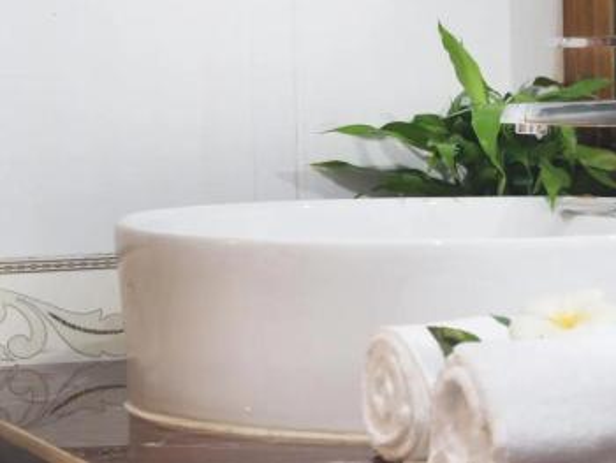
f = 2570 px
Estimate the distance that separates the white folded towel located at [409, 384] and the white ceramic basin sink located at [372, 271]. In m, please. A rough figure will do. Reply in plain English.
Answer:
Measured in 3D, the distance from the white folded towel located at [409, 384] to the white ceramic basin sink located at [372, 271] is 0.2 m.
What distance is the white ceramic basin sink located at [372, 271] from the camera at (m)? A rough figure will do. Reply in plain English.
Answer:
The white ceramic basin sink located at [372, 271] is at a depth of 1.8 m.
